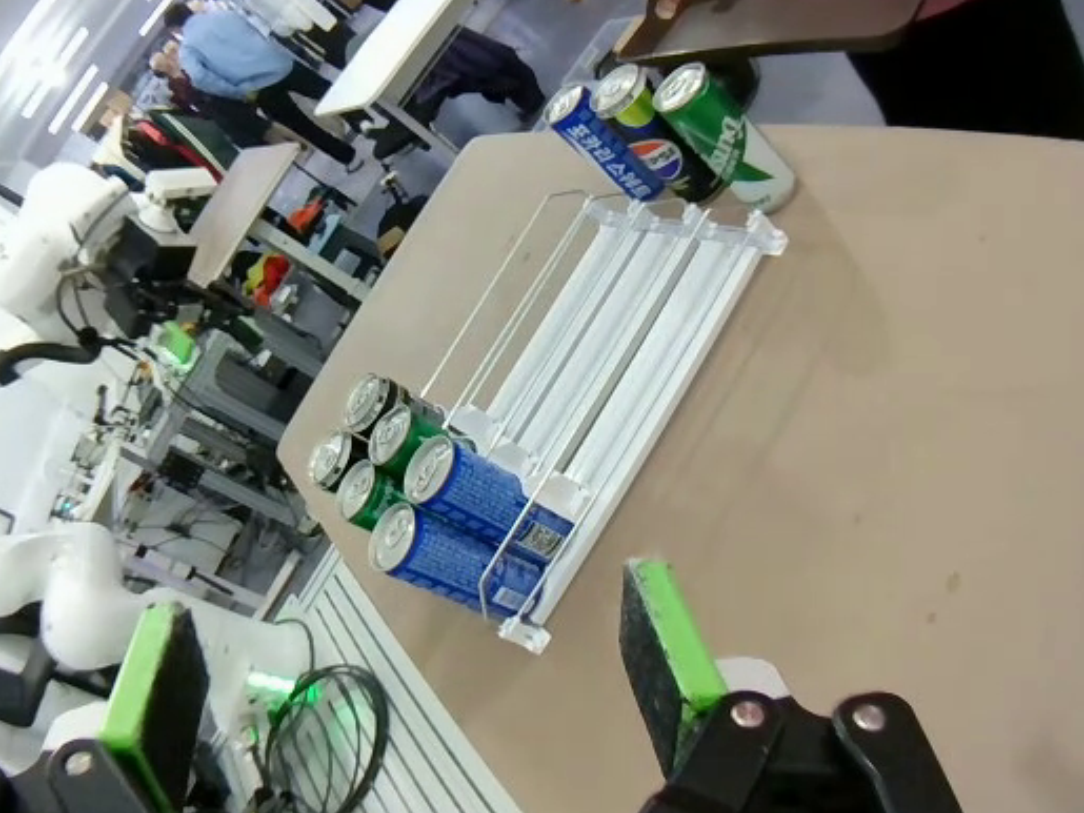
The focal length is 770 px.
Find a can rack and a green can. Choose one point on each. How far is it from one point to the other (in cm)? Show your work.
Can rack: at (626, 329), depth ≈ 65.6 cm
Green can: at (369, 493), depth ≈ 58.2 cm
Difference in the image plane ≈ 25.1 cm
Depth difference = 65.6 - 58.2 = 7.4 cm
Straight-line distance = sqrt(difference in the image plane^2 + depth difference^2) = sqrt(25.1^2 + 7.4^2) = 26.2 cm
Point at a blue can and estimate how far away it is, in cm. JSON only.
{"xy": [571, 119], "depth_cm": 66.9}
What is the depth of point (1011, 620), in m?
0.313
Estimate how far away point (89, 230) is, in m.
0.650
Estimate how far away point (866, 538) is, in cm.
40.6
